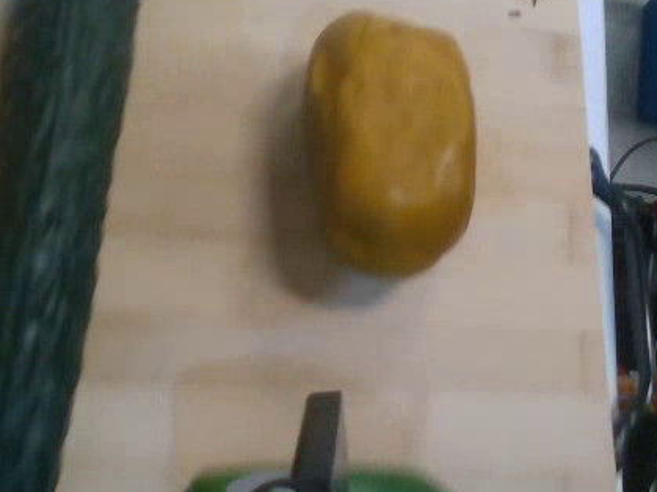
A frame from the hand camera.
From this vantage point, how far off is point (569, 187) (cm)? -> 36.2 centimetres
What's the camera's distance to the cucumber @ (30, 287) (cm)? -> 28.1 centimetres
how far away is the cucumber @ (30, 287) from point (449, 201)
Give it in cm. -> 13.0 centimetres
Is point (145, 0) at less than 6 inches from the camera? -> no
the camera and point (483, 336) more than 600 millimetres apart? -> no
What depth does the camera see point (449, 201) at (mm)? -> 305 millimetres
